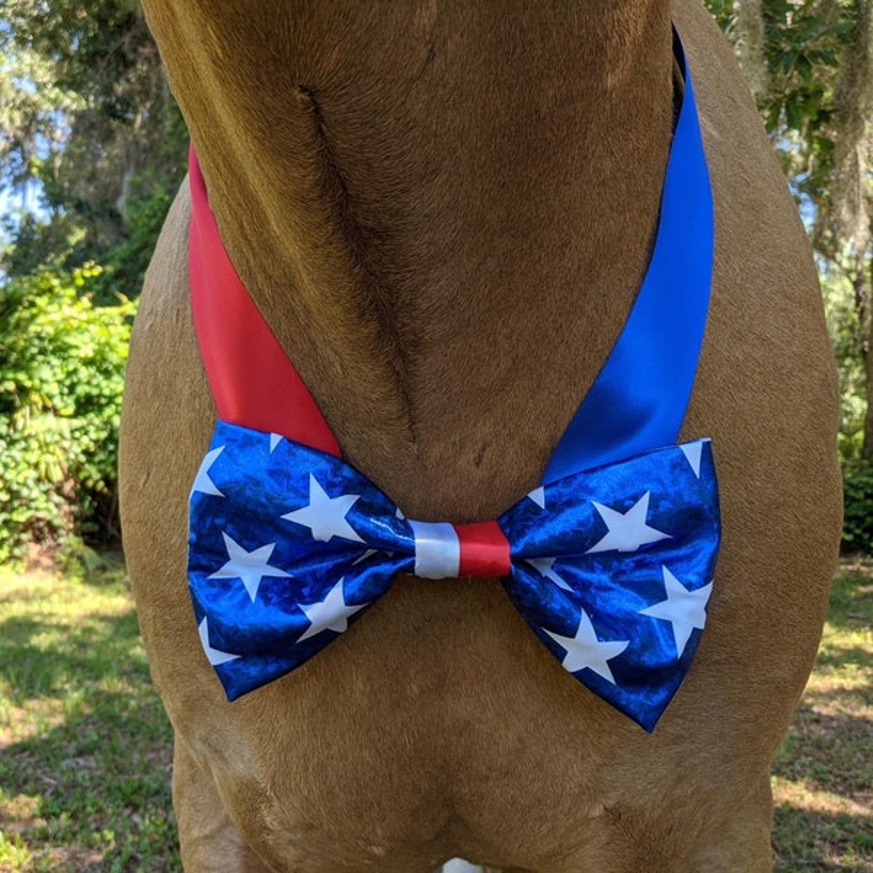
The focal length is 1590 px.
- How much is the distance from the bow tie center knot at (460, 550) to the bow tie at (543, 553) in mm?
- That's roughly 69 millimeters.
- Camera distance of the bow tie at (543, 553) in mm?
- I'd estimate 1109 millimeters.
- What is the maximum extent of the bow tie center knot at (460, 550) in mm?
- 63 millimeters or so.
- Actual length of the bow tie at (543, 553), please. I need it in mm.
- It comes to about 367 millimeters.
